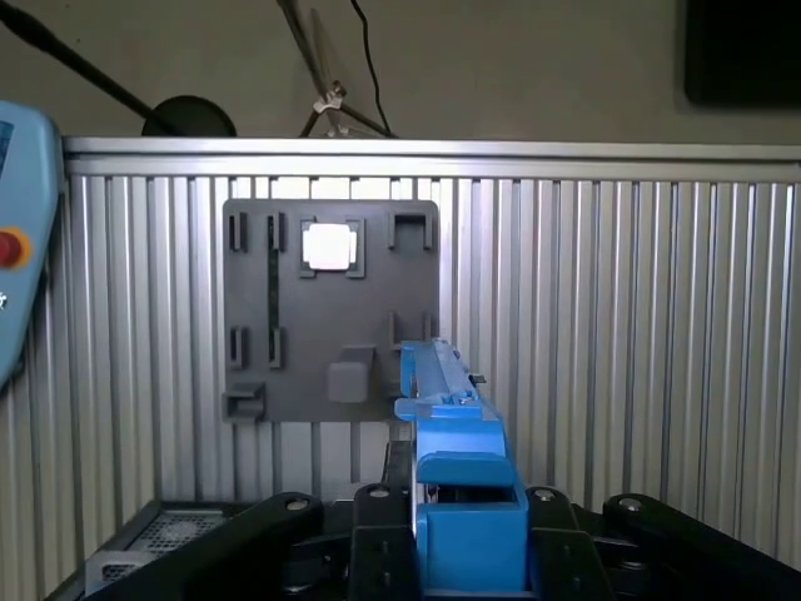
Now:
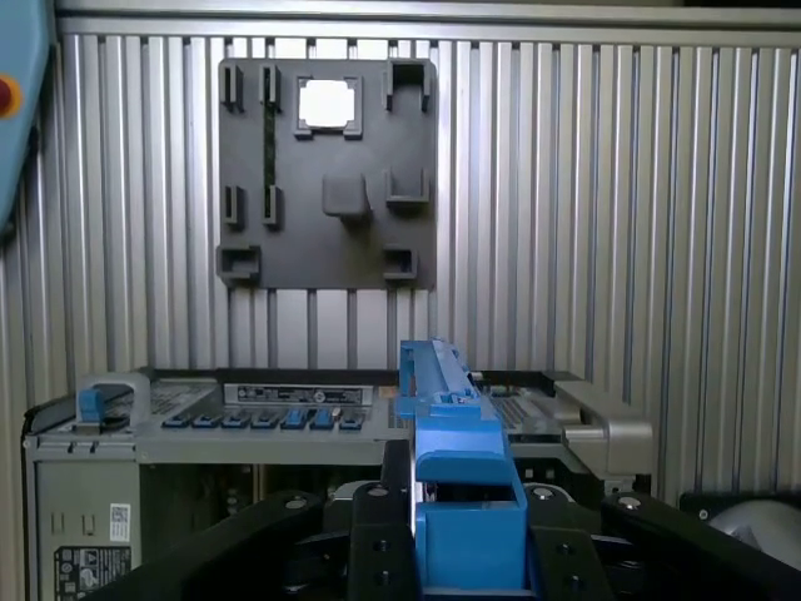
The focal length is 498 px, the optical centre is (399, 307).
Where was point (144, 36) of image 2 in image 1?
[150, 177]
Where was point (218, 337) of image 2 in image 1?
[224, 471]
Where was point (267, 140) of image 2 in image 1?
[271, 283]
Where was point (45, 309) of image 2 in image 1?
[53, 446]
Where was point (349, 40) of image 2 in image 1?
[352, 178]
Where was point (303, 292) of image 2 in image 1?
[307, 424]
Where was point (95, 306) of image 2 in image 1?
[103, 441]
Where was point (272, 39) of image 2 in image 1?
[275, 177]
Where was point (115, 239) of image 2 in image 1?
[122, 377]
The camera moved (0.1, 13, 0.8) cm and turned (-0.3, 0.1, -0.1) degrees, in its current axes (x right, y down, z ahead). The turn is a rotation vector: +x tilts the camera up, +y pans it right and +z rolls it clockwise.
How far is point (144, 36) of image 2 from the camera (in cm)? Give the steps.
In image 1: (150, 177)
Lens distortion: small
Without the rotation = (150, 177) rotated by (0.3, -0.1, 0.1) degrees = (149, 174)
Parallax in y = 174 - 36 = 138 px
Pixels from centre = 174 - 307 = -133 px
Depth = (focal length × move down - pixels from centre × move ahead) / parallax = (498 × 13 - (-133) × 0.8) / 138 = (6474 - (-106.4)) / 138 = 6580.4 / 138 = 47.7 cm
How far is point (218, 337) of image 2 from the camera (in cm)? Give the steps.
In image 1: (224, 471)
Lens distortion: small
Without the rotation = (224, 471) rotated by (0.3, -0.1, 0.1) degrees = (223, 468)
Parallax in y = 468 - 337 = 131 px
Pixels from centre = 468 - 307 = 161 px
Depth = (focal length × move down - pixels from centre × move ahead) / parallax = (498 × 13 - 161 × 0.8) / 131 = (6474 - 128.8) / 131 = 6345.2 / 131 = 48.4 cm
